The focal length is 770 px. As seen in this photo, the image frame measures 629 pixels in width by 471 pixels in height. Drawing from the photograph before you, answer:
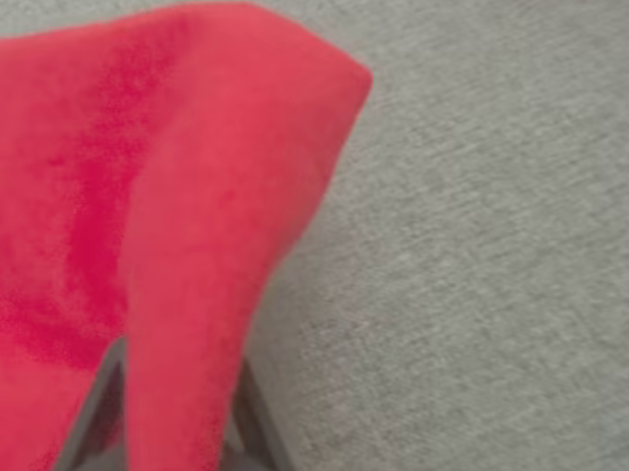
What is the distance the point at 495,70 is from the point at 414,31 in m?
0.02

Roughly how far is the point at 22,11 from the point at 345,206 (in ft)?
0.39

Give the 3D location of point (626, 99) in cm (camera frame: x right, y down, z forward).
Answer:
(6.1, -2.6, 16.7)

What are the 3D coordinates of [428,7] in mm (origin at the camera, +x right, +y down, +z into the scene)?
(26, -52, 192)

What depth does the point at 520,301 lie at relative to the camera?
0.449 feet

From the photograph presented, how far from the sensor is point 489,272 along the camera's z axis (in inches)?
5.56

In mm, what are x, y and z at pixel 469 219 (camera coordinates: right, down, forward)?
(28, -3, 150)

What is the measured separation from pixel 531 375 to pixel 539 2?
0.10 metres

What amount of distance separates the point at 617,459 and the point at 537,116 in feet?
0.24

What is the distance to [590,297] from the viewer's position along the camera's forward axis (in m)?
0.14

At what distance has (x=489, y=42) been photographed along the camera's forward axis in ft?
0.59

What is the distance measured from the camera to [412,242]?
5.77 inches

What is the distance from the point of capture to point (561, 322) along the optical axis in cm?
13.4

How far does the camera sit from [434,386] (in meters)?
0.13

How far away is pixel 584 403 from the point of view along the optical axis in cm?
12.4

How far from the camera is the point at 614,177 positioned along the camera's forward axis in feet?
0.50
